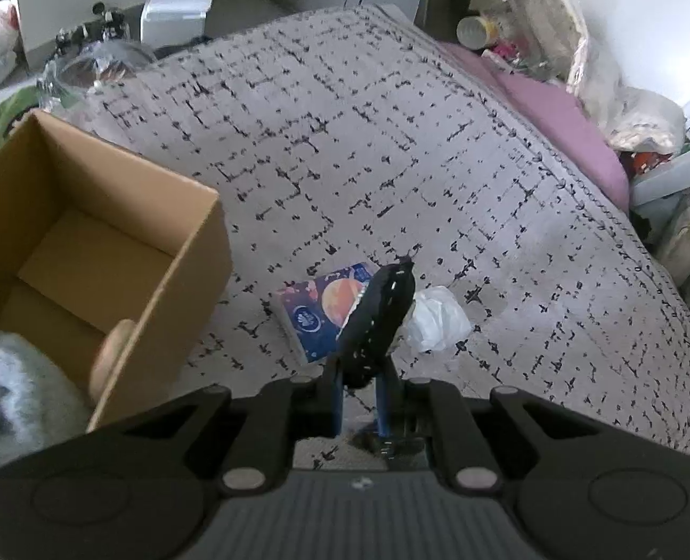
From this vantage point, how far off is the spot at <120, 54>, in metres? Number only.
0.785
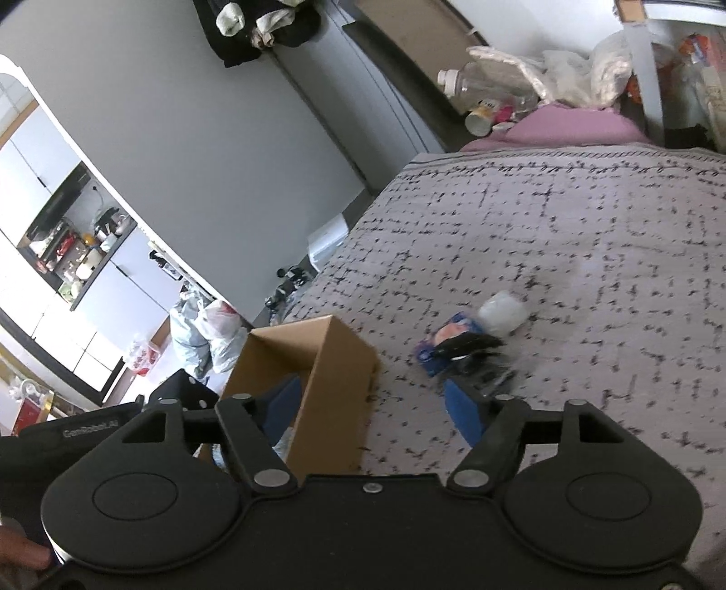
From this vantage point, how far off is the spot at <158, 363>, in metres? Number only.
1.997
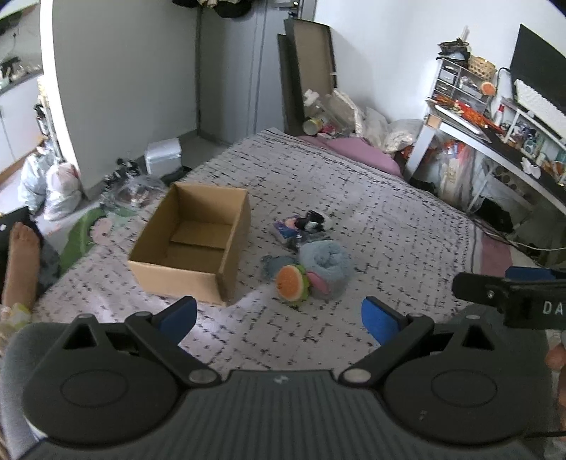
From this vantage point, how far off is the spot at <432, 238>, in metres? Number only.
0.548
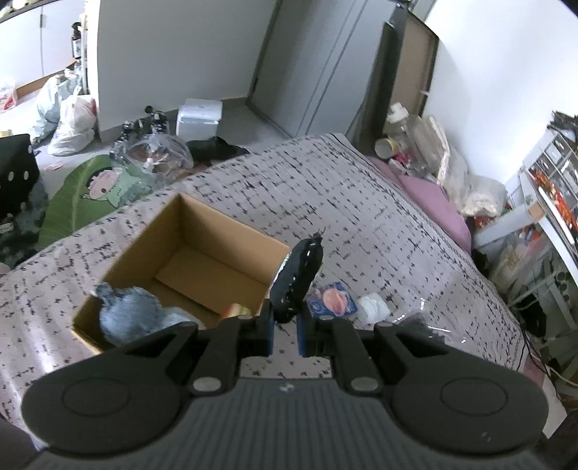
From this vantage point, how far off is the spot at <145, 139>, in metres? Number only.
0.896
